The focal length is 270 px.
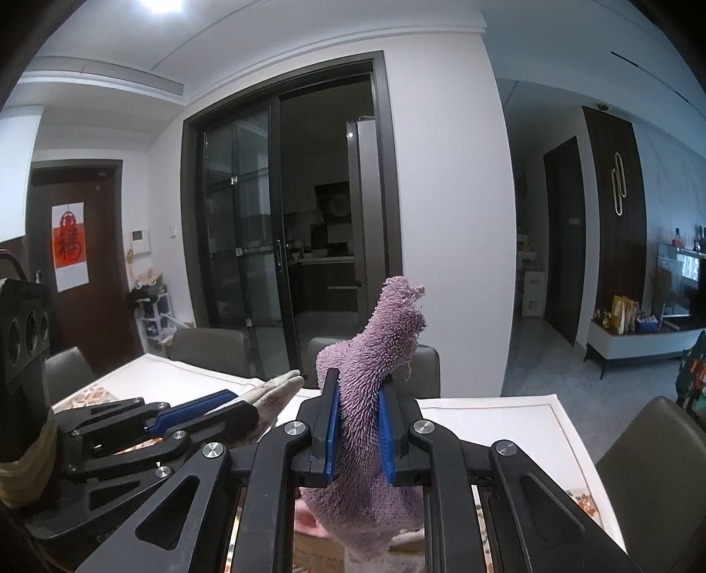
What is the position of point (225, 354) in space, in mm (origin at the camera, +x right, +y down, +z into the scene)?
(-417, 161, 784)

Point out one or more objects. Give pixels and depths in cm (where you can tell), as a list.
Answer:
- red poster [68, 244]
- fuzzy mauve towel [375, 374]: 10.6 cm

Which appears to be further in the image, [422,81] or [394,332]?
[422,81]

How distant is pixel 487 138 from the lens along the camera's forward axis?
3.396 feet

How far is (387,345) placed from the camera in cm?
10.9

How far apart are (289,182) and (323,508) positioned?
3912 mm

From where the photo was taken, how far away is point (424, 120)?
109.2 cm

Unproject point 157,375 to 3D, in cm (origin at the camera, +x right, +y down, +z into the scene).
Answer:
(-67.3, 24.3, 71.5)

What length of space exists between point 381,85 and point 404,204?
68.8cm

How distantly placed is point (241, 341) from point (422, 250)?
0.918 metres

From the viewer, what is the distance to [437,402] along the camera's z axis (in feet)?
1.856

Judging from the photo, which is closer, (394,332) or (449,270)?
(394,332)

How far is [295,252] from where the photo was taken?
12.226 feet

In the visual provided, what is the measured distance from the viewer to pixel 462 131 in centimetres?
105.9

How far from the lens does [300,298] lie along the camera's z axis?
11.795 feet

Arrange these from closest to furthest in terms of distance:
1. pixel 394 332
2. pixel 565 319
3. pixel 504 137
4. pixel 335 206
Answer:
1. pixel 394 332
2. pixel 504 137
3. pixel 565 319
4. pixel 335 206

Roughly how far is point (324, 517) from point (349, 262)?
3357 millimetres

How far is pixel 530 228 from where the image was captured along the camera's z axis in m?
2.936
